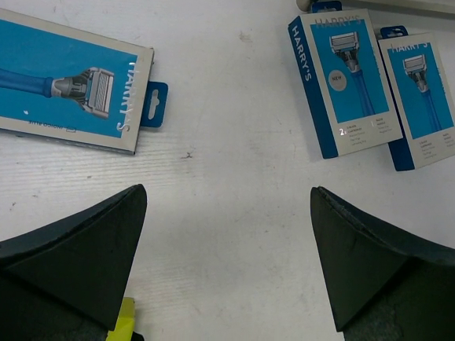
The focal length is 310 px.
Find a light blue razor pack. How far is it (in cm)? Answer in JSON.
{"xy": [432, 138], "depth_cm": 44.4}
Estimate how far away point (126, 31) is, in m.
0.352
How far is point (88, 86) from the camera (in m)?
0.303
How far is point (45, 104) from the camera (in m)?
0.288
